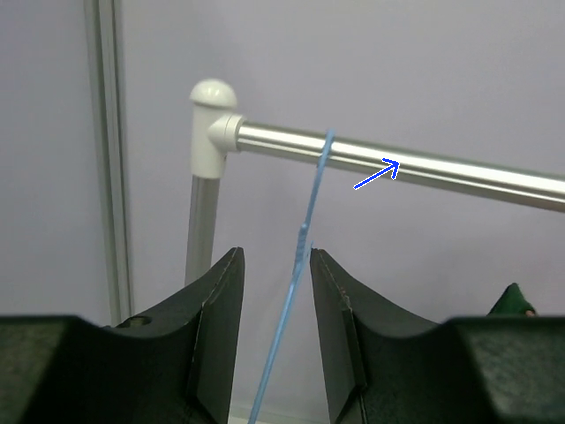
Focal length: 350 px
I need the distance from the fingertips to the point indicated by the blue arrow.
The fingertips are 10.0 cm from the point indicated by the blue arrow.

